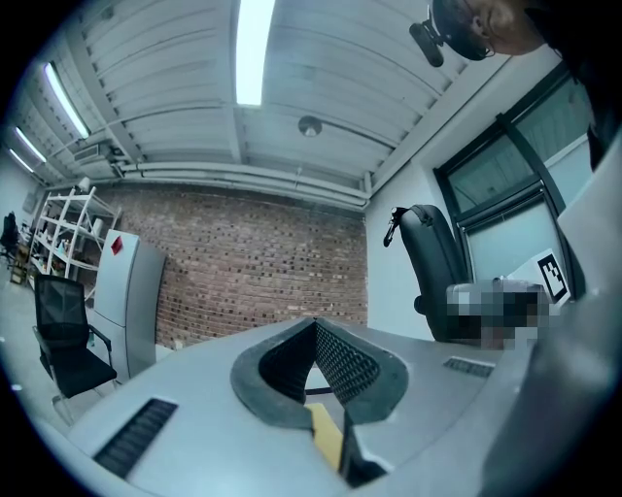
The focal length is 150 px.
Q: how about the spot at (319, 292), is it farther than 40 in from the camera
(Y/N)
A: Y
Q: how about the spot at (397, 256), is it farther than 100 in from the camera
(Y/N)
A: N
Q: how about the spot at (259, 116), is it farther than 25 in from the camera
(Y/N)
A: Y
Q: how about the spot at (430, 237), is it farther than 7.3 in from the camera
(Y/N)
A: N
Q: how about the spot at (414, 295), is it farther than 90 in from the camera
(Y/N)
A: N
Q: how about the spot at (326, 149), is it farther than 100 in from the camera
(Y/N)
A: N
